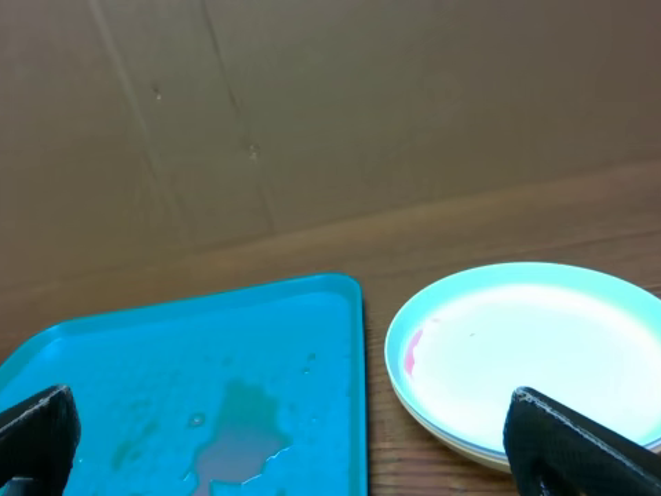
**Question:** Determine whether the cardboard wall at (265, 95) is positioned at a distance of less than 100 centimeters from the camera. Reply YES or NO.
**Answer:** YES.

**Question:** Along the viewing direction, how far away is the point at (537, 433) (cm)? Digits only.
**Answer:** 8.7

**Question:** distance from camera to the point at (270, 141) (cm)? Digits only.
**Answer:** 59.5

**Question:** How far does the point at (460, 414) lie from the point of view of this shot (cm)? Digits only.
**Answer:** 29.8

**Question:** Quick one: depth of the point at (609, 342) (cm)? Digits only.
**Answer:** 32.2

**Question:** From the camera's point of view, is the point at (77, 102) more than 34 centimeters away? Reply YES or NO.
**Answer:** YES.

